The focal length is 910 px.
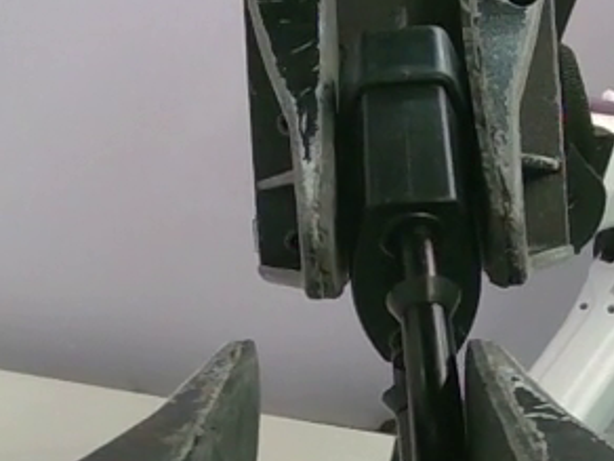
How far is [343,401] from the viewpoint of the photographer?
0.867 m

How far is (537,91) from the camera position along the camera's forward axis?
7.72 inches

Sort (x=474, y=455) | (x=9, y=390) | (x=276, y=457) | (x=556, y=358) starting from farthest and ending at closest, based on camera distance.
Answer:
1. (x=9, y=390)
2. (x=276, y=457)
3. (x=556, y=358)
4. (x=474, y=455)

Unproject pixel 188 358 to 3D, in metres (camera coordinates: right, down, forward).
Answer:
(-0.113, 0.125, 0.886)

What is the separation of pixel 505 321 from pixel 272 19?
0.646 metres

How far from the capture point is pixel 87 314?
889mm

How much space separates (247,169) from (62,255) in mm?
208

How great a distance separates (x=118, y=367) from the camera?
90.9cm

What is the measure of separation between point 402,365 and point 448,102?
0.053 m

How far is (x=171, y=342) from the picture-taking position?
0.883 metres

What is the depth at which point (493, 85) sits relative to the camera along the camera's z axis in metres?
0.180

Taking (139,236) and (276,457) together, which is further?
(139,236)

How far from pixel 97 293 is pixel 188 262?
0.101 metres

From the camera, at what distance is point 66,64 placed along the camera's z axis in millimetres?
784

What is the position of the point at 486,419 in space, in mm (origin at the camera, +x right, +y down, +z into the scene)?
(23, 24, 112)

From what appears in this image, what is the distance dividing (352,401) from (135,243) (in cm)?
25.2

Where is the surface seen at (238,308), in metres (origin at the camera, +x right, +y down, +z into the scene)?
(-0.062, 0.073, 0.854)

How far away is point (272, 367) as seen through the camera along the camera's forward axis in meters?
0.868

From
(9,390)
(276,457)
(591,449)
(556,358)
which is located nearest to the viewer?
(591,449)

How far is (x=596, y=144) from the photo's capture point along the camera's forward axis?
1.209 ft

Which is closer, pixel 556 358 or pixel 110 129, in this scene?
pixel 556 358

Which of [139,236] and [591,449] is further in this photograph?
[139,236]
